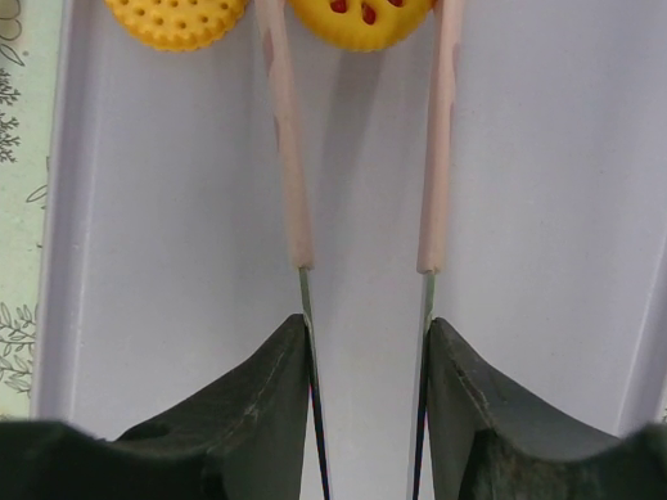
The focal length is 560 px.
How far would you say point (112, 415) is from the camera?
20.6 cm

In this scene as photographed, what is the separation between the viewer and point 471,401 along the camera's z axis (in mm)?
85

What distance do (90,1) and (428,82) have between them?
11.3 cm

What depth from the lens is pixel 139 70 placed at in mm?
188

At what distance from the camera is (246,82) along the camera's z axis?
188 millimetres

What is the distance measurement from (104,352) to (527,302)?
15.3 cm

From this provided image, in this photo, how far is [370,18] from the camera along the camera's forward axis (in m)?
0.165

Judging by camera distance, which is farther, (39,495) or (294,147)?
(294,147)

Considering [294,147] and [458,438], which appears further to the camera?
[294,147]

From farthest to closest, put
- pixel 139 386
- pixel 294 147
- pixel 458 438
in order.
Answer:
pixel 139 386 > pixel 294 147 > pixel 458 438

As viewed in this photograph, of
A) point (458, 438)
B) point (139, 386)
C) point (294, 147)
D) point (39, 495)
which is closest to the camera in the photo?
point (39, 495)

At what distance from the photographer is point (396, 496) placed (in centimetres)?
21.0

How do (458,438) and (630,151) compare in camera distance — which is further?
(630,151)

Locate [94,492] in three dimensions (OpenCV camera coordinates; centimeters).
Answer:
(-1.7, 1.8, 4.1)

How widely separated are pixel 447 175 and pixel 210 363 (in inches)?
4.23

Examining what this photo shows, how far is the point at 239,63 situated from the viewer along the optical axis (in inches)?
7.38

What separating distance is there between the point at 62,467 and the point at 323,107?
165 mm

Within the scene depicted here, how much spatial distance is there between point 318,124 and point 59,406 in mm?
137

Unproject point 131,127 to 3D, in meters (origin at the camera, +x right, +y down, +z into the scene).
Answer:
(-0.067, -0.041, 0.191)

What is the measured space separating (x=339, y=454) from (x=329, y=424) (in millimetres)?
13

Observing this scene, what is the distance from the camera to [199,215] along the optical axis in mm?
195

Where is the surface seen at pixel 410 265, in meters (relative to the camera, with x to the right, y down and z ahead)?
(0.028, 0.006, 0.197)

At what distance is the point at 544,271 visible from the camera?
198 mm
